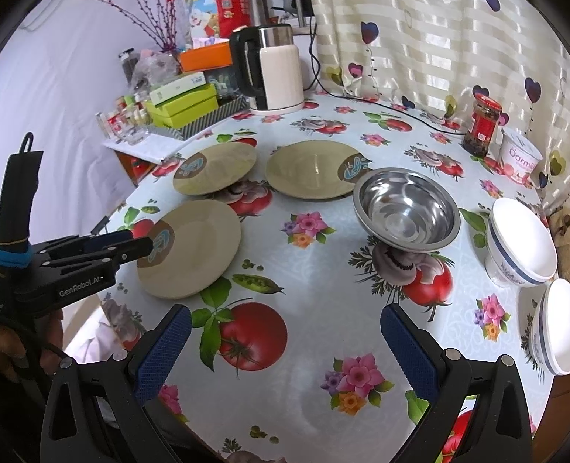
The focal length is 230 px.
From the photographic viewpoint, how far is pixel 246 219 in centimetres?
28.7

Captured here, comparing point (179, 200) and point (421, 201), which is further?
point (179, 200)

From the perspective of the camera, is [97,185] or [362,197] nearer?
[362,197]

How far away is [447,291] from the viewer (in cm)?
18.7

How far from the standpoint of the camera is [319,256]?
0.239 m

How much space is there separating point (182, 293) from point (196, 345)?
0.056m

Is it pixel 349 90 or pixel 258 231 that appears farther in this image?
pixel 349 90

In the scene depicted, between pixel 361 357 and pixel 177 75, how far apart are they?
93.0 centimetres

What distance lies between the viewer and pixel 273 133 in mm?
436

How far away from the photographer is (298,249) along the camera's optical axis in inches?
9.73

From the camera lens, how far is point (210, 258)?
0.248 metres

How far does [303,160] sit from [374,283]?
0.717 feet

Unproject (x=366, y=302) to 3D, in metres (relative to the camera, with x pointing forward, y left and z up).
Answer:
(0.198, -0.077, -0.067)

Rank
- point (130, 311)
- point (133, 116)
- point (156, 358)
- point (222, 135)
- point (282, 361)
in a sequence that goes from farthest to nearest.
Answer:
point (133, 116) > point (222, 135) > point (130, 311) > point (282, 361) > point (156, 358)

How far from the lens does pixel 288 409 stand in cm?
14.5

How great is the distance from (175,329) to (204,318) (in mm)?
135

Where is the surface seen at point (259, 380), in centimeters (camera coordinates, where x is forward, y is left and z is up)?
(16.4, 2.2, -12.7)

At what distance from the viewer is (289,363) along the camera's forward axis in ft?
0.565

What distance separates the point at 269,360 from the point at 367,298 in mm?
108

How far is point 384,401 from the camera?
0.136 meters

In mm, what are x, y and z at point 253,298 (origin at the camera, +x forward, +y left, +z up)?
(216, 32, -66)

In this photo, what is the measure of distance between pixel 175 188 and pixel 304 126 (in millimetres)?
288

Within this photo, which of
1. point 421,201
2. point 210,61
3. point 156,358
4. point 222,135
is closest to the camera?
point 156,358
